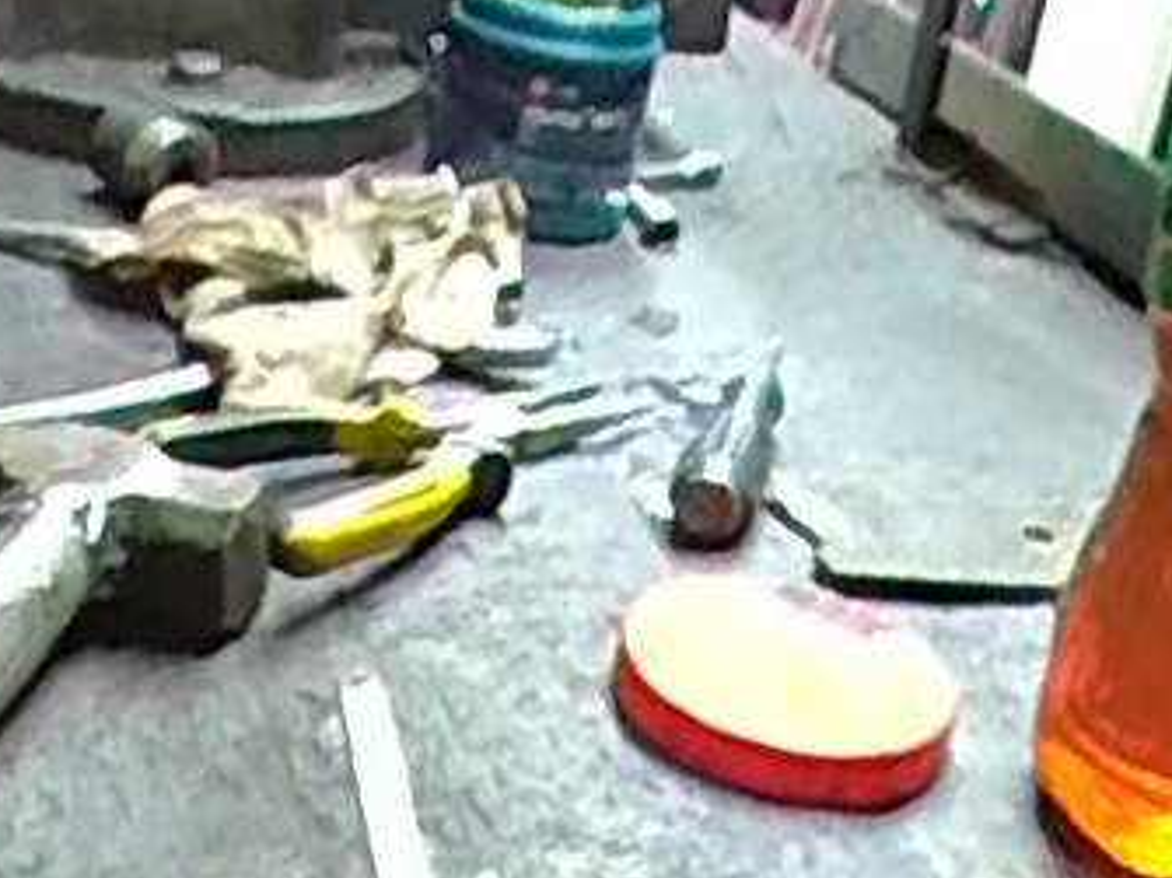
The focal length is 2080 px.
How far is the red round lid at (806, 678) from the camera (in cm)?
55.0
